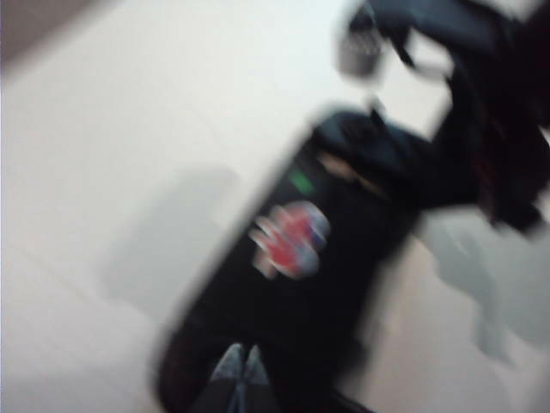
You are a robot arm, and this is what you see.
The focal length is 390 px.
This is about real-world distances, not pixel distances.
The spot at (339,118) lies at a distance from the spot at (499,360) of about 7 in.
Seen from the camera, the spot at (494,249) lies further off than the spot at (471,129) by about 4 in.
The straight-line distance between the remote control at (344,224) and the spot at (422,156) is 3 in.
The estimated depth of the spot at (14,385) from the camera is 7 in.
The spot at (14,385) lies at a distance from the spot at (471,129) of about 9 in.
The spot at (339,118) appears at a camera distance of 10 in.
